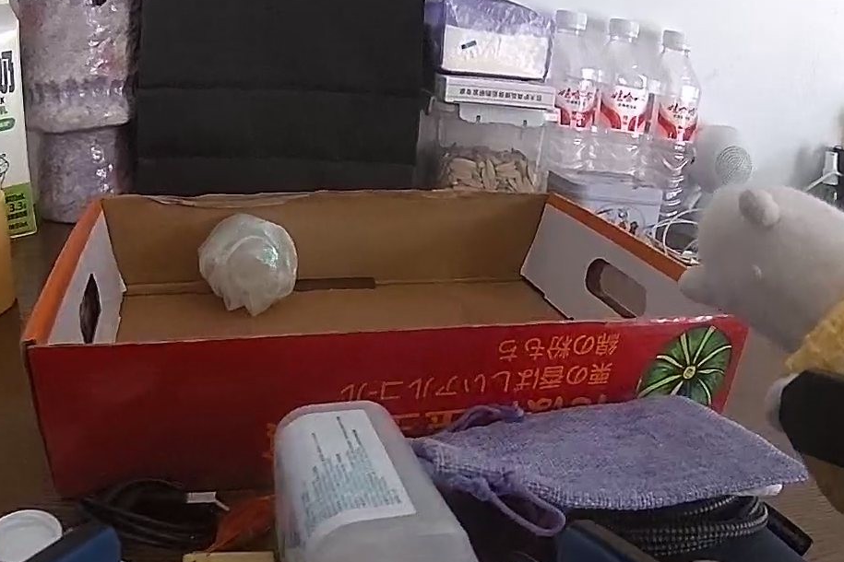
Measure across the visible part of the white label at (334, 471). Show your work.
Actual span ~ 2.9 cm
Edges: (289, 485), (389, 455)
Span in pixels = sqrt((389 - 289)**2 + (485 - 455)**2) = 104 px
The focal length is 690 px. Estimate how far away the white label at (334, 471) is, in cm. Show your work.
Depth = focal length * actual span / span in pixels = 690 * 2.9 / 104 = 19.2 cm
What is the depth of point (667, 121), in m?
0.638
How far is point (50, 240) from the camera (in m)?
0.573
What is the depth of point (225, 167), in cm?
59.9
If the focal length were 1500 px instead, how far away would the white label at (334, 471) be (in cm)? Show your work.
Depth = focal length * actual span / span in pixels = 1500 * 2.9 / 104 = 41.8 cm
